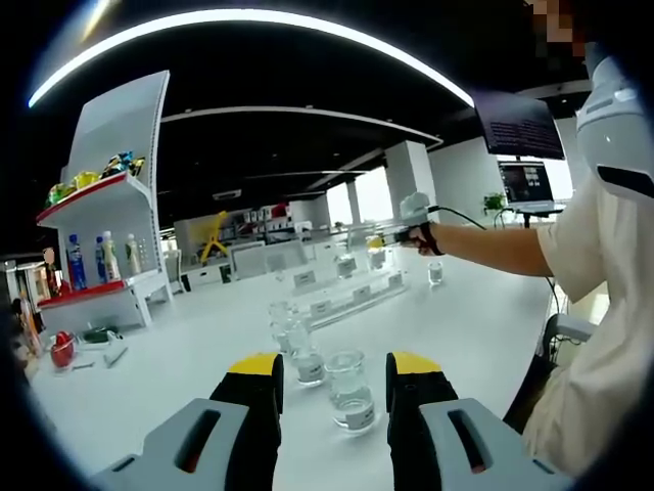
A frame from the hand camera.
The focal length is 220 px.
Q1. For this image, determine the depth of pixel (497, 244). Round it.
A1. ~34 centimeters

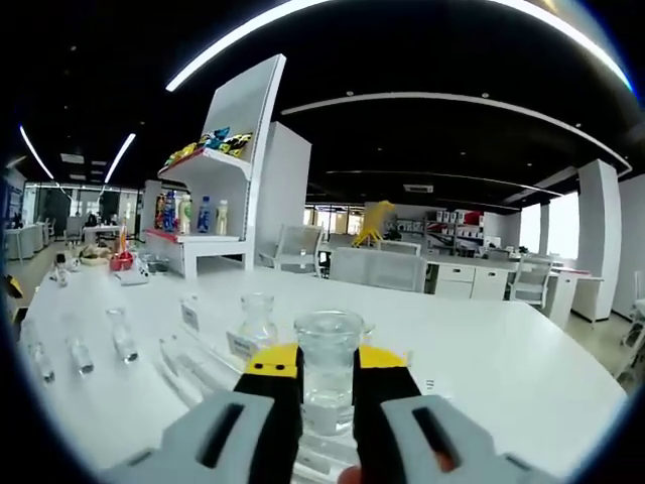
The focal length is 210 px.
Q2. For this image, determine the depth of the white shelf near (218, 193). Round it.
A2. ~105 centimeters

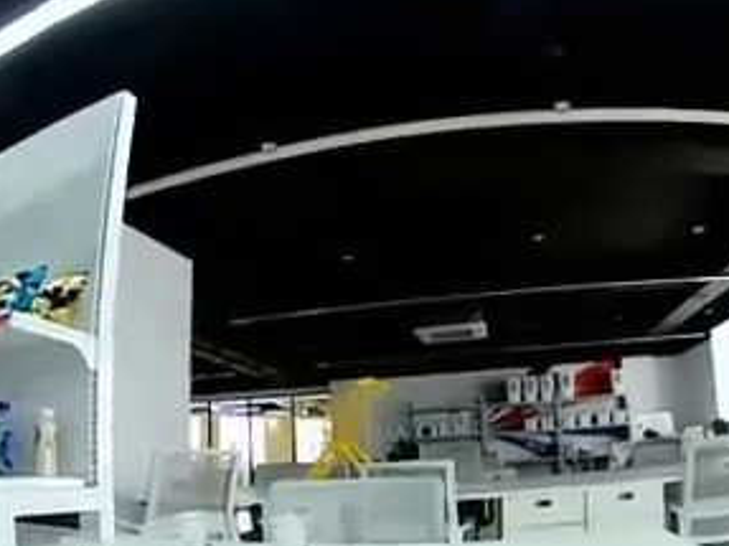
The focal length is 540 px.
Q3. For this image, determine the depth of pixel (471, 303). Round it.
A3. ~557 centimeters

